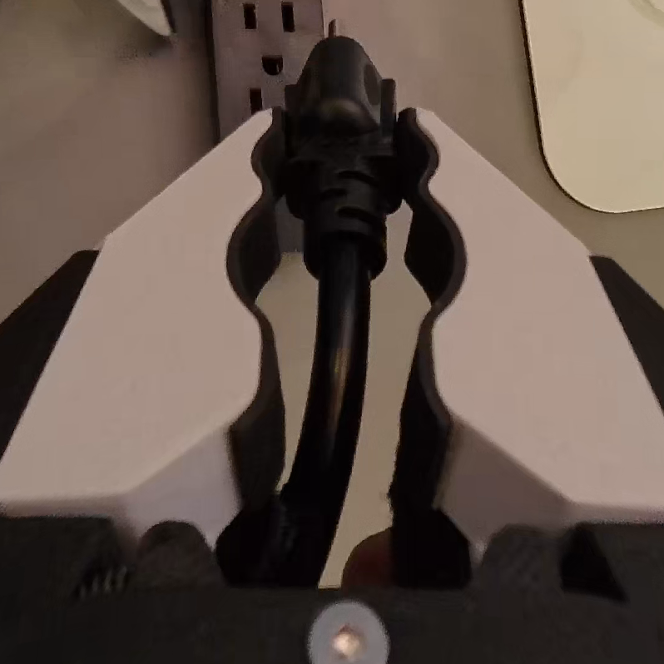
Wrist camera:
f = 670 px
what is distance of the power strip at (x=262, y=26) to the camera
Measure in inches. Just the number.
8.1
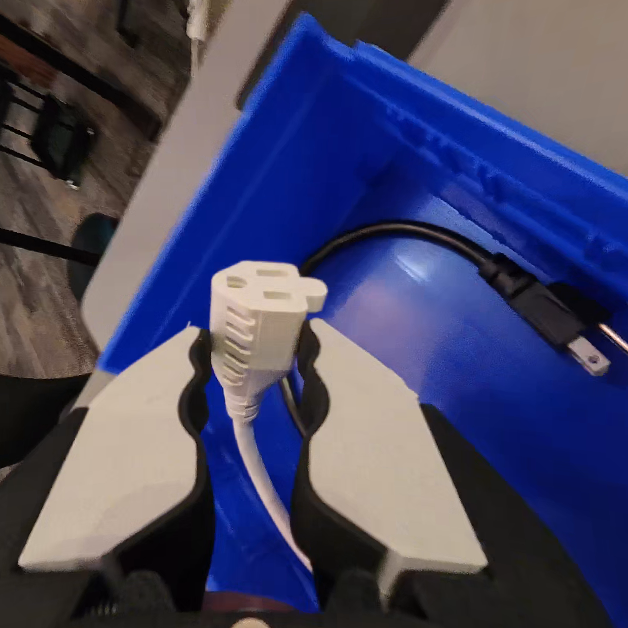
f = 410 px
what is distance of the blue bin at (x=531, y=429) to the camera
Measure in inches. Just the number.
8.4
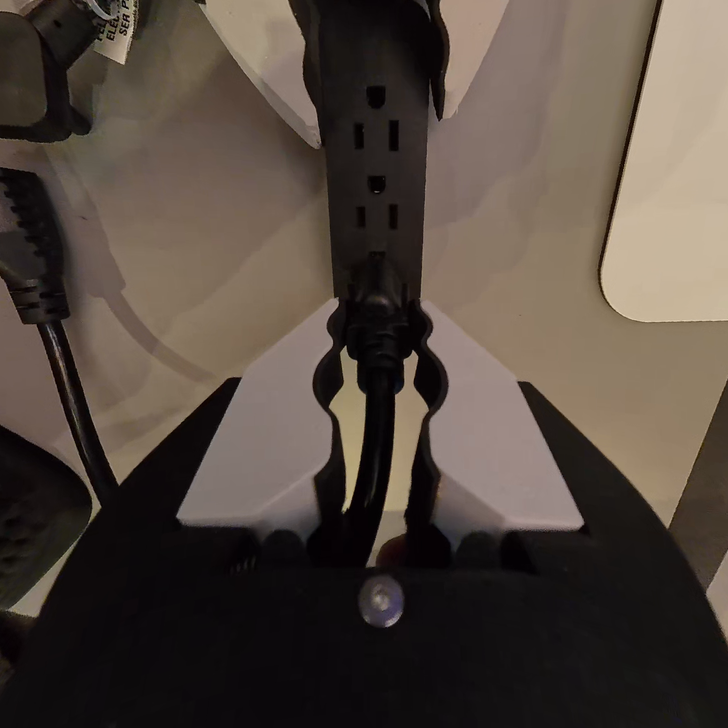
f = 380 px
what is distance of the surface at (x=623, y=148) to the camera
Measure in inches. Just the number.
6.0
